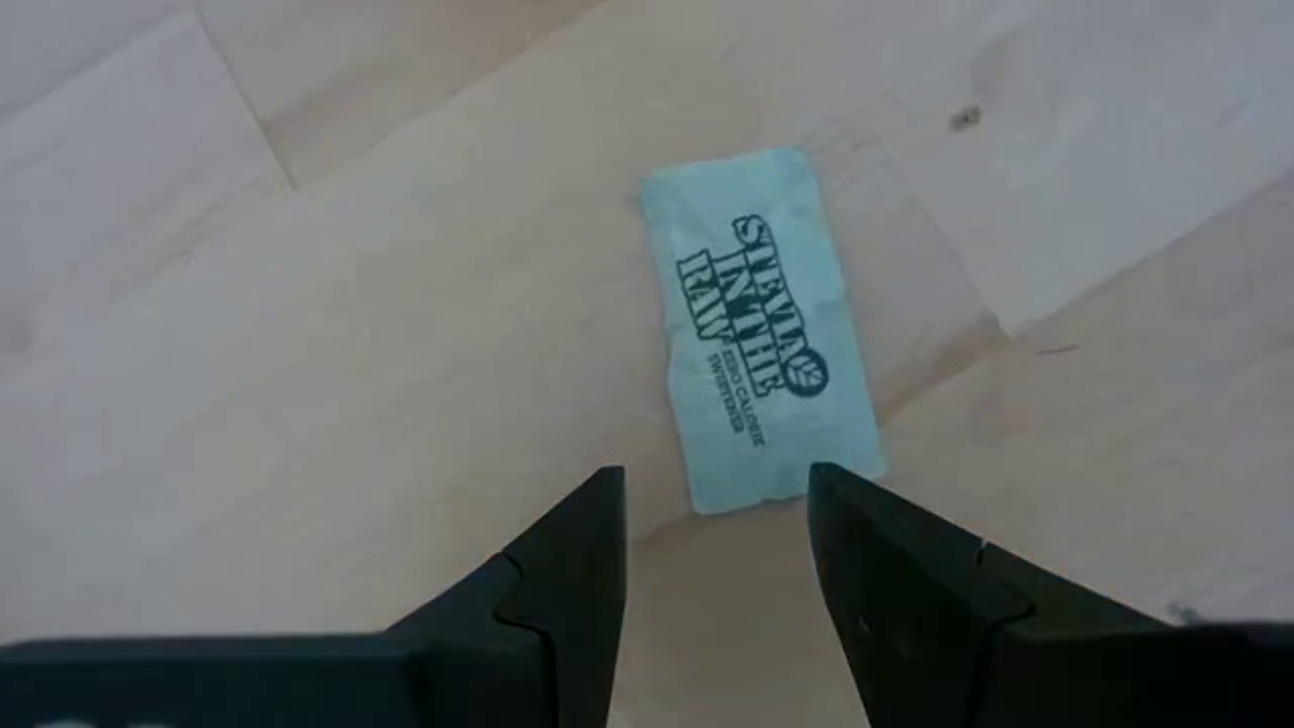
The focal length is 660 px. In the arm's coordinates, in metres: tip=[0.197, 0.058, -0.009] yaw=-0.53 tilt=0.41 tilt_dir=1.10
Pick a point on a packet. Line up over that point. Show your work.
Packet: pixel (763, 330)
Going straight down, the gripper lands at: (711, 481)
Gap right in the image ~ 0.010 m
Gap up in the image ~ 0.026 m
Image right, in the arm's axes = (cos(yaw), sin(yaw)) = (cos(-0.53), sin(-0.53)) = (0.863, -0.506)
Image up, in the arm's axes = (-sin(yaw), cos(yaw)) = (0.506, 0.863)
Move = gap right * image right + gap up * image up = 0.010 * (0.863, -0.506) + 0.026 * (0.506, 0.863) = (0.022, 0.017) m
New position = tip + move = (0.197, 0.058) + (0.022, 0.017) = (0.219, 0.075) m
Distance to move = sqrt(0.022**2 + 0.017**2) = 0.028 m
Lined up already (within 0.02 m)? 0.028 >= 0.02, so no
